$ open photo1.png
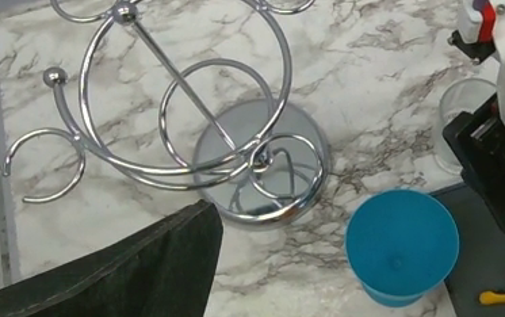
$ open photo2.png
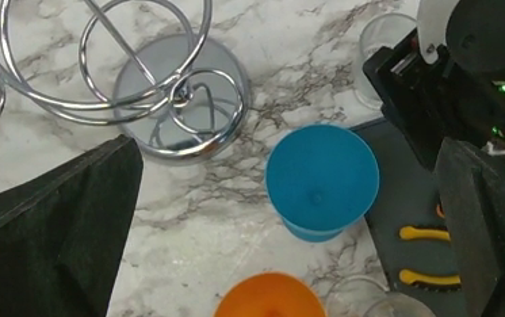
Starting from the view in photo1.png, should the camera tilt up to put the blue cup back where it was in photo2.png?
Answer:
No
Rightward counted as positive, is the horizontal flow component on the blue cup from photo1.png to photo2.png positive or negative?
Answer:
Negative
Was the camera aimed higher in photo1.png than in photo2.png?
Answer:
Yes
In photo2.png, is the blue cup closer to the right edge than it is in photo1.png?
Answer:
No
